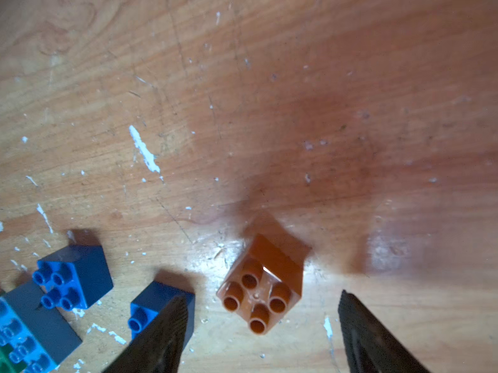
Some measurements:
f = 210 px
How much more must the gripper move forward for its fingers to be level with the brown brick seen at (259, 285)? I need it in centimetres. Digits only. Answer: 0.7
